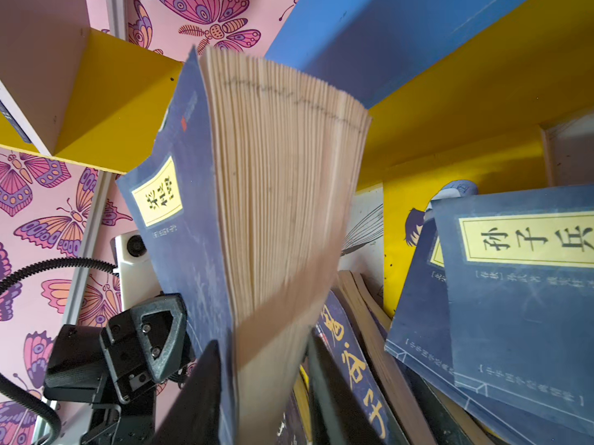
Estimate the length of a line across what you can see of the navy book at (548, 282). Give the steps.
Actual span ≈ 12.9 cm
Endpoints: (548, 188), (548, 419)
Apparent span = 419 − 188 = 231 px
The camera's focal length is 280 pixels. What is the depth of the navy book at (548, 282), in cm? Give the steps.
Distance = focal length × actual span / apparent span = 280 × 12.9 / 231 = 15.6 cm
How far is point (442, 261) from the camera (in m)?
0.235
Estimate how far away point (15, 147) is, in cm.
35.2
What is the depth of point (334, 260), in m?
0.104
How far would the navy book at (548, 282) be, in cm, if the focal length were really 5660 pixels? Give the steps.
Distance = focal length × actual span / apparent span = 5660 × 12.9 / 231 = 316.1 cm
